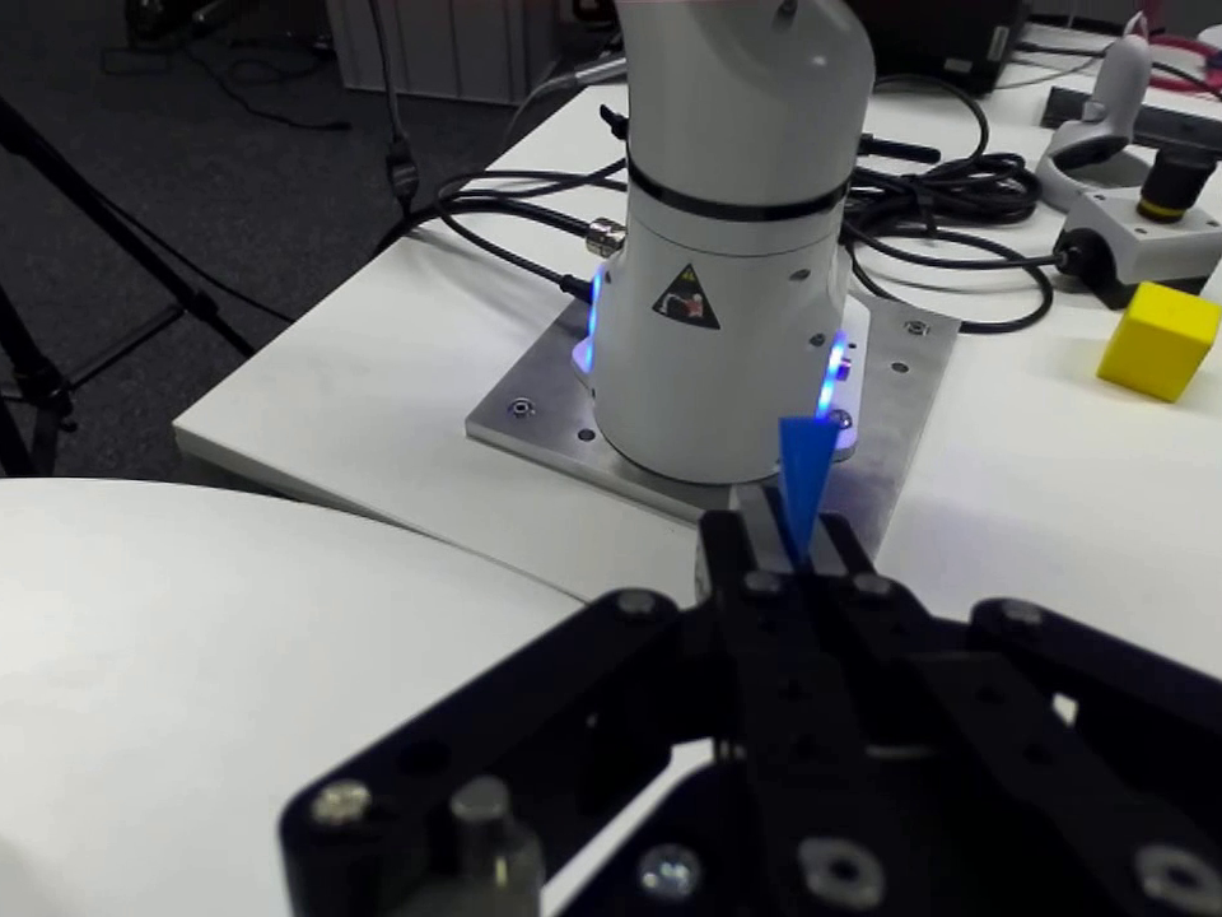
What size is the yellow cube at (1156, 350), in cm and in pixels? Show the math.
Real size ≈ 6.9 cm
Edge pixels: (1141, 393), (1179, 291)
Apparent size = √((1179 - 1141)² + (393 - 291)²) = 109 px
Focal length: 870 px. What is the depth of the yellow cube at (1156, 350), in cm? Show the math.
Depth = focal length × real size / apparent size = 870 × 6.9 / 109 = 55.1 cm
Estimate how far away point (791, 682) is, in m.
0.10
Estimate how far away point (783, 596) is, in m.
0.12
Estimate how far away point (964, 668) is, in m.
0.10
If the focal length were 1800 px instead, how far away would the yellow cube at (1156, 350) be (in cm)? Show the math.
Depth = focal length × real size / apparent size = 1800 × 6.9 / 109 = 113.9 cm
